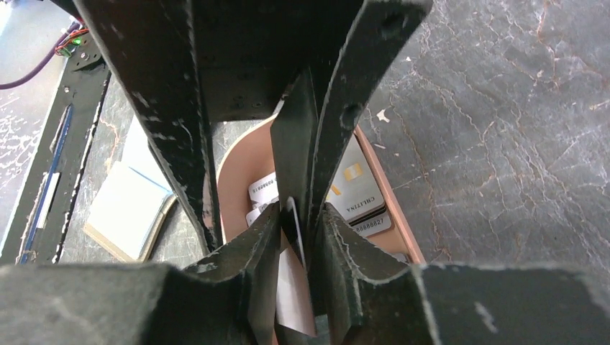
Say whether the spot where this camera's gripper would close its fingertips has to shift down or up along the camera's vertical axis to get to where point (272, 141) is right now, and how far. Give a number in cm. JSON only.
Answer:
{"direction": "up", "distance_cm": 3.3}

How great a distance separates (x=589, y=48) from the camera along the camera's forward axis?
0.172 meters

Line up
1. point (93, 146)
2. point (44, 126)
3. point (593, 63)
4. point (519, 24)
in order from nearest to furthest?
point (593, 63), point (519, 24), point (93, 146), point (44, 126)

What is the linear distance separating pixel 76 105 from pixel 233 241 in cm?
45.0

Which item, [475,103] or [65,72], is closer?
[475,103]

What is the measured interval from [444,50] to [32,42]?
72.5 cm

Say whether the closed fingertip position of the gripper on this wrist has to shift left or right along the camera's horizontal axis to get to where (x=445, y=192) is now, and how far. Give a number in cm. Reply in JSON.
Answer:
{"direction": "right", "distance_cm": 8.5}

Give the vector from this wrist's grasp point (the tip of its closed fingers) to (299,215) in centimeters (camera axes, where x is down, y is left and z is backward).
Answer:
(0.0, 0.0, 2.3)

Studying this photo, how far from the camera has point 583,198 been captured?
152 mm

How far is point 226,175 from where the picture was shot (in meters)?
0.209

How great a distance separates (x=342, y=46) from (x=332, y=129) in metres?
0.029

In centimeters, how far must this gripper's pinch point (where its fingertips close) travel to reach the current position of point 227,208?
7.2

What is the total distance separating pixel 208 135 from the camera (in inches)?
3.80

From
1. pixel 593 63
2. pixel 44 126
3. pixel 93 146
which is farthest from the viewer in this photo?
pixel 44 126

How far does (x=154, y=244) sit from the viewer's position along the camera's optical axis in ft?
0.882

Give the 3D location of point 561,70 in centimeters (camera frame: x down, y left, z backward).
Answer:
(-5.8, -14.6, -17.4)

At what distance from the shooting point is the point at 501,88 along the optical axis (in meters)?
0.186

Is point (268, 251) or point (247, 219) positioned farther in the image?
point (247, 219)

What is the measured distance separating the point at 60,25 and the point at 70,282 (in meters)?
0.703

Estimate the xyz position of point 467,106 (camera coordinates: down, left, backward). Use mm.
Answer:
(-41, -102, -191)

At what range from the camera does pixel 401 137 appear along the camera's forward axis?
0.204m

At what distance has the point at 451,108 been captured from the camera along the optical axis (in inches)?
7.69

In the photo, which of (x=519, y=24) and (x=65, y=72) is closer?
(x=519, y=24)

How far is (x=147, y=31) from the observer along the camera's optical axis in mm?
67

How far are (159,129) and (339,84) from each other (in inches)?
2.09

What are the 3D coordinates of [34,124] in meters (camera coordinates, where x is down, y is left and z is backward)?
(-0.073, 0.400, -0.458)

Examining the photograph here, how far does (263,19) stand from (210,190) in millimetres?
56
